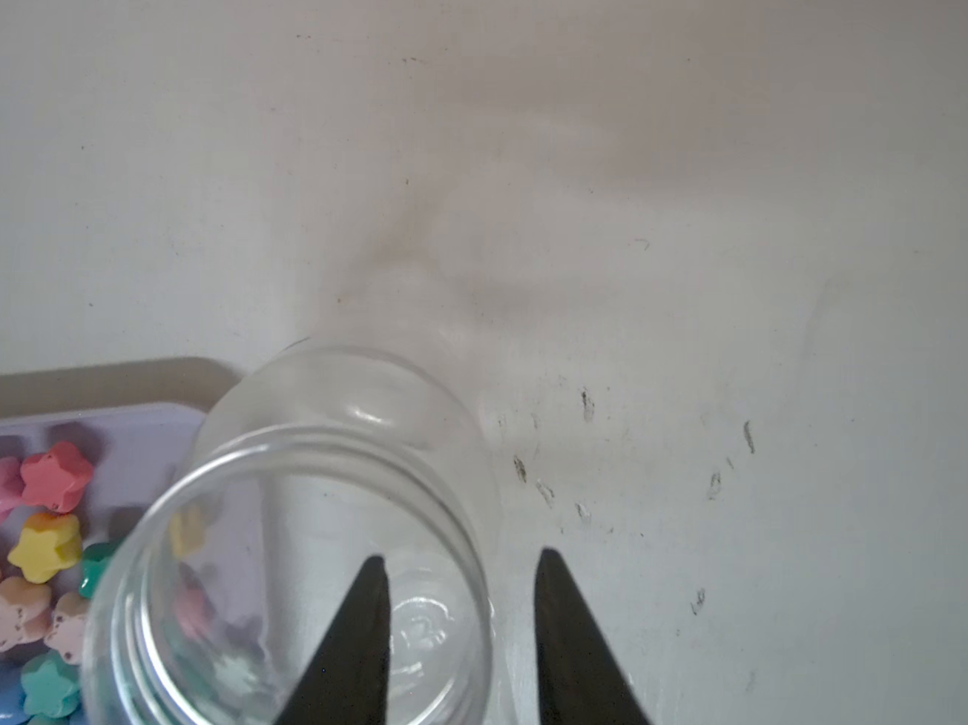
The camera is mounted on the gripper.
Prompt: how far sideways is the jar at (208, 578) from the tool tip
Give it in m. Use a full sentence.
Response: Relative to the jaws, the side-to-side position of the jar at (208, 578) is 0.094 m left.

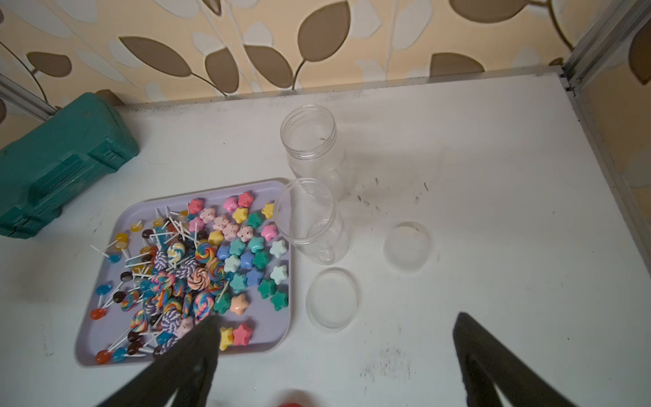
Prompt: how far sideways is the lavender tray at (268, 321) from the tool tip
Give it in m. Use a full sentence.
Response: Relative to the jaws, the side-to-side position of the lavender tray at (268, 321) is 0.084 m left.

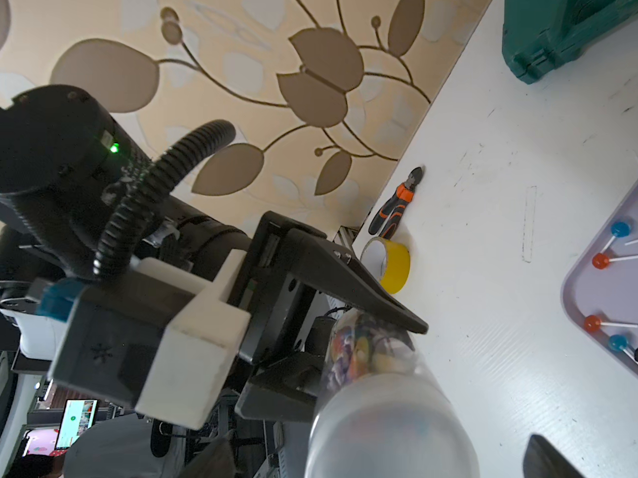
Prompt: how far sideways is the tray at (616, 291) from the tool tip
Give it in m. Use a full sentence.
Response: Relative to the jaws, the side-to-side position of the tray at (616, 291) is 0.229 m right.

